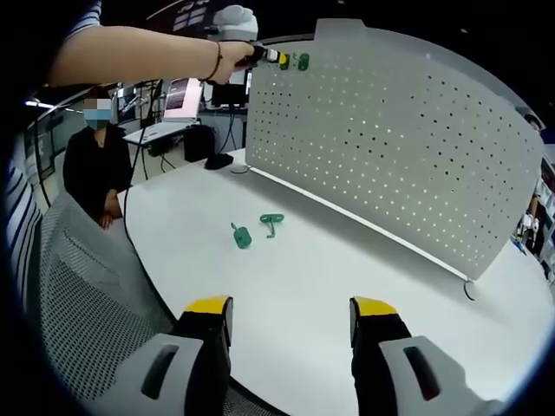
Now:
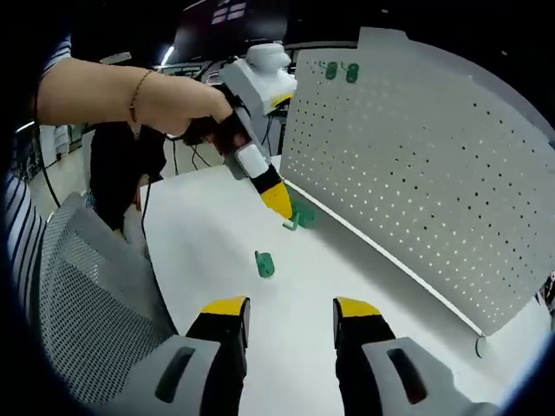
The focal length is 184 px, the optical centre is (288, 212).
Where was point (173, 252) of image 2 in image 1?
[160, 244]
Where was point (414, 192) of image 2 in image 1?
[380, 161]
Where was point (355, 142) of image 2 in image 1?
[320, 123]
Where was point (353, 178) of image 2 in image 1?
[322, 157]
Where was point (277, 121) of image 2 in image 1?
[238, 119]
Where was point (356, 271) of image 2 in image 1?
[337, 239]
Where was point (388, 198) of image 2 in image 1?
[356, 169]
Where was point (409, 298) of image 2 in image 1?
[393, 259]
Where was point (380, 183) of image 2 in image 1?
[348, 157]
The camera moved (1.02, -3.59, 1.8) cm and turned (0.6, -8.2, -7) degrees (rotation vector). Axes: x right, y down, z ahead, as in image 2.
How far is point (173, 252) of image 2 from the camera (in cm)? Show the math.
Same point in image 1: (160, 244)
Lens distortion: too large to triangulate
Estimated depth ≈ 26.0 cm
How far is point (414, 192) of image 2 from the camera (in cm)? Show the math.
Same point in image 1: (380, 161)
Lens distortion: too large to triangulate
Estimated depth ≈ 25.9 cm
